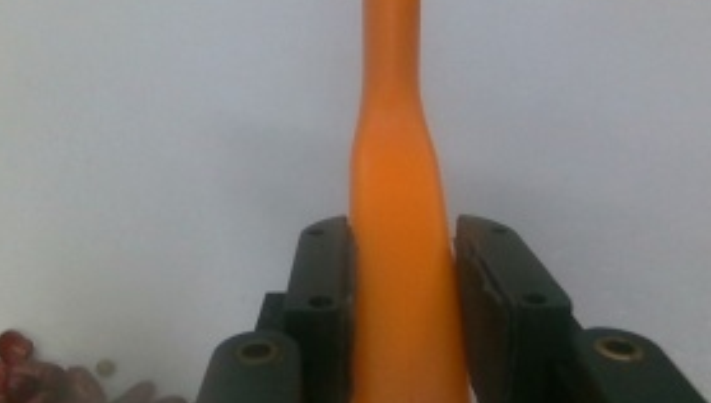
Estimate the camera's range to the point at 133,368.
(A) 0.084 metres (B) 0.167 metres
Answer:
B
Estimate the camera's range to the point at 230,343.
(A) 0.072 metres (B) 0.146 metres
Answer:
A
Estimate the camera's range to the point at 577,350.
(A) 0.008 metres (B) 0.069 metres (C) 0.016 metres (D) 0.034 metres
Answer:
B
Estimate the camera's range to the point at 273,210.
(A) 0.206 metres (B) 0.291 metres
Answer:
A
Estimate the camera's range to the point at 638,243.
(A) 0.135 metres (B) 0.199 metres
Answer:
B
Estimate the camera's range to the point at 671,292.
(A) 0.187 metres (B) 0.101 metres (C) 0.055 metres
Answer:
A
